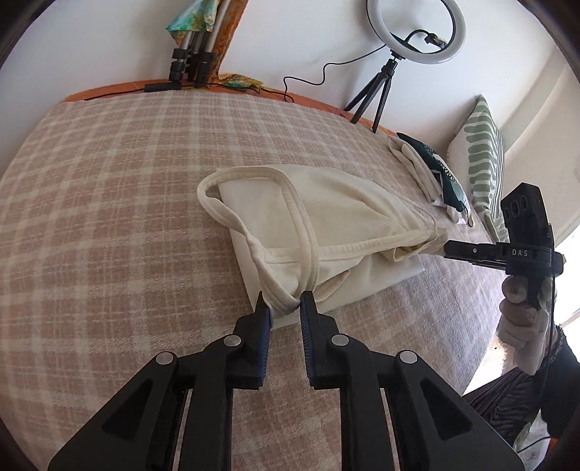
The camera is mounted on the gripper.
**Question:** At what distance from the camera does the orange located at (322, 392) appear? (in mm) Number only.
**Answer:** Not visible

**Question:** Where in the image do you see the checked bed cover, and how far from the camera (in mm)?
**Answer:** (108, 217), 141 mm

